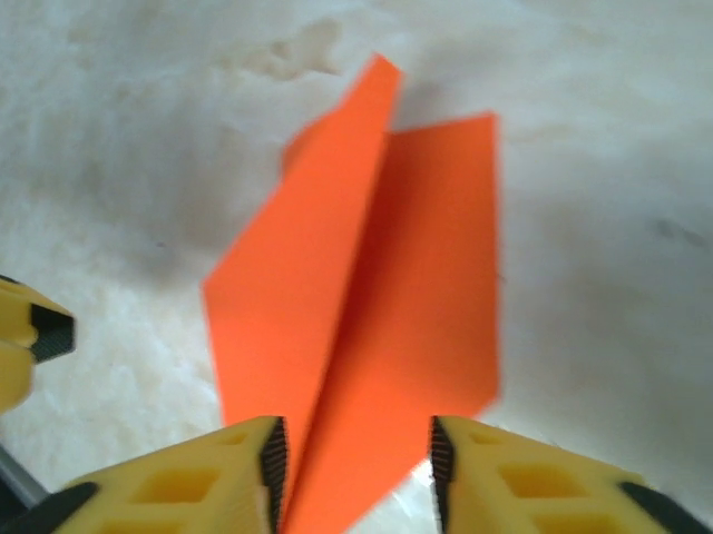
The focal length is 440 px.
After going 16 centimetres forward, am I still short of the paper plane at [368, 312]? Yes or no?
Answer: no
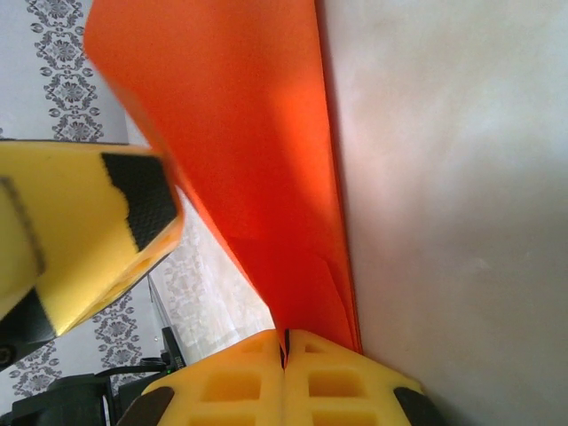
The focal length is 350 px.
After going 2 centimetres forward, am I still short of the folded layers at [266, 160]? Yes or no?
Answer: no
